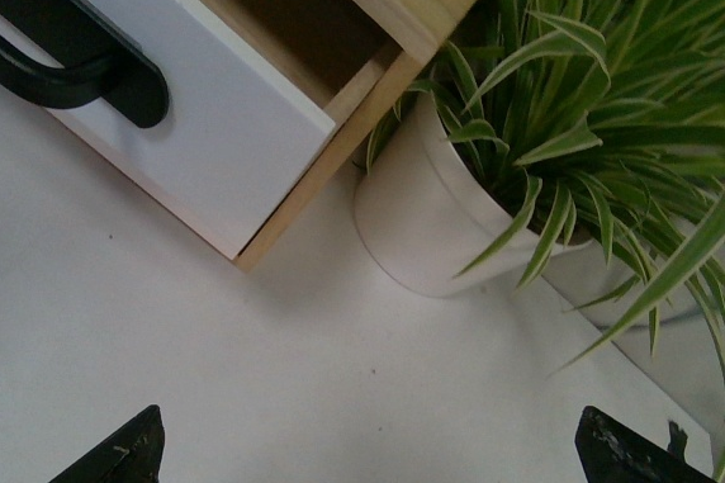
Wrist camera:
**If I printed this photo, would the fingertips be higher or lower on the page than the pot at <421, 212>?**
lower

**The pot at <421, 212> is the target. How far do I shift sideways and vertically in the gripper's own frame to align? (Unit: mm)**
right by 67mm, down by 59mm

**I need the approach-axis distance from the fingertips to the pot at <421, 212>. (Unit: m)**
about 0.289m

